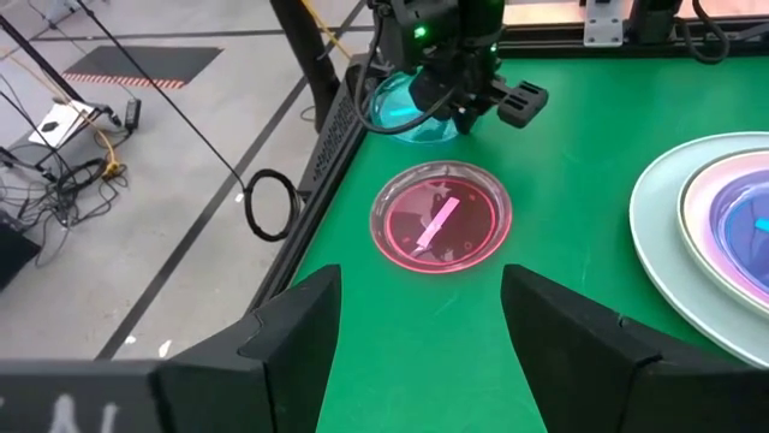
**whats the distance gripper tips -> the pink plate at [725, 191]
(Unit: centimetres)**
38.6cm

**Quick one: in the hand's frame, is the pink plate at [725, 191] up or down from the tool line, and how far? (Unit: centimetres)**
4.0cm down

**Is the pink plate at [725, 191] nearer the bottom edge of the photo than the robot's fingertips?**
no

